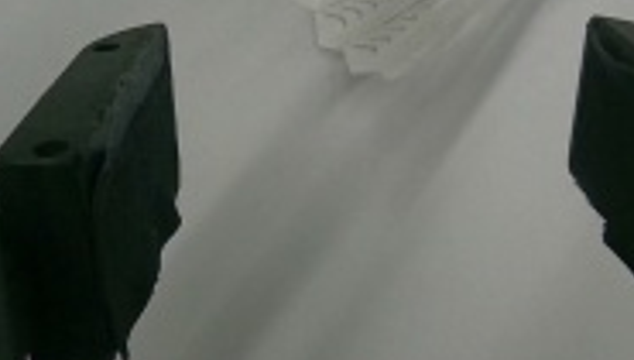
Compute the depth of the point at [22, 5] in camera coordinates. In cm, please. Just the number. 16.3
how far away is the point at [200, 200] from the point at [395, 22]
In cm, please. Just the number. 6.1
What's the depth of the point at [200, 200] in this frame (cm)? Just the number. 16.1
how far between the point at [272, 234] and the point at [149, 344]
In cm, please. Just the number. 3.3
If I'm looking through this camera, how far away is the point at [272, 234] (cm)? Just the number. 16.2
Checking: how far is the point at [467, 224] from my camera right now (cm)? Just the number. 16.9
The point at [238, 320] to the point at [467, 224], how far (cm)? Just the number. 5.5
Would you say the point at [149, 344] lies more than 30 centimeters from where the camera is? Nope
